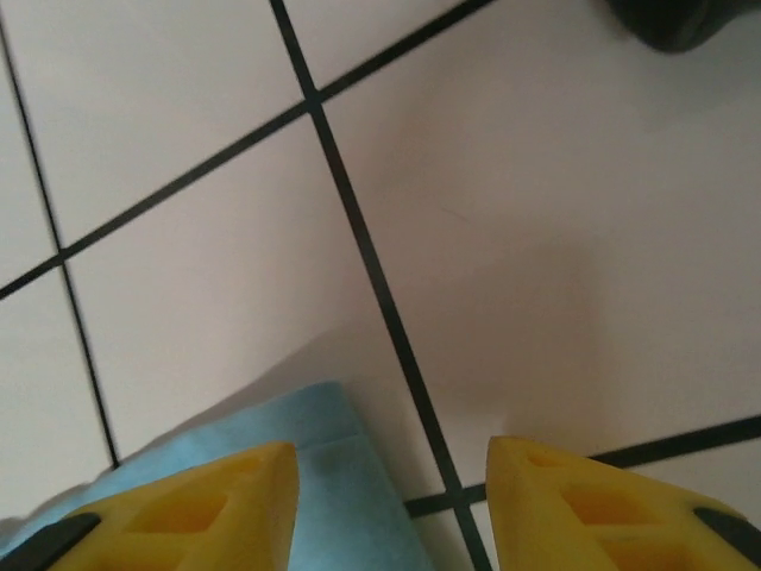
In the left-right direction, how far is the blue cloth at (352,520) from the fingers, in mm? 9 to the left
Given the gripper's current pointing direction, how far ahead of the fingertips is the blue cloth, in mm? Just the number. 6
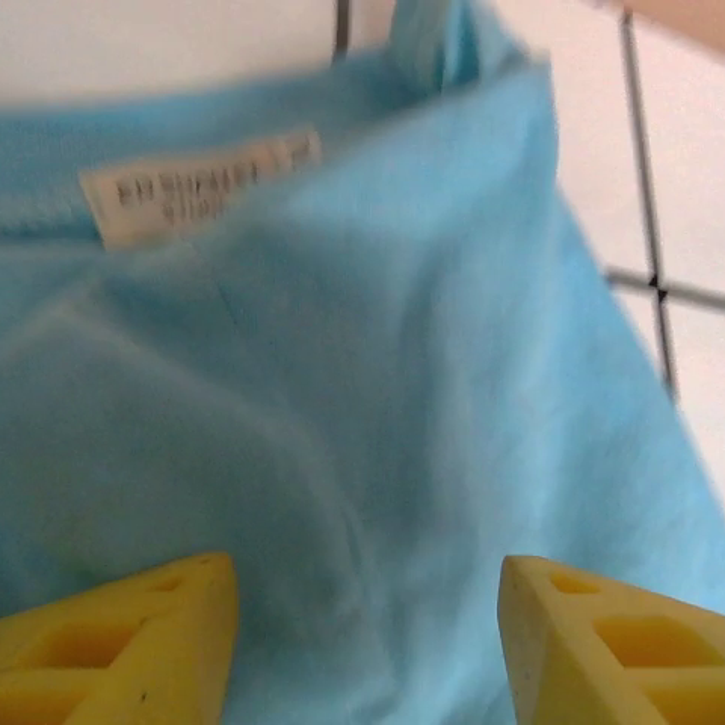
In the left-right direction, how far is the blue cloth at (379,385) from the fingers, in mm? 3 to the right
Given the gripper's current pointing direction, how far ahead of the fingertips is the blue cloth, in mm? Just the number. 38
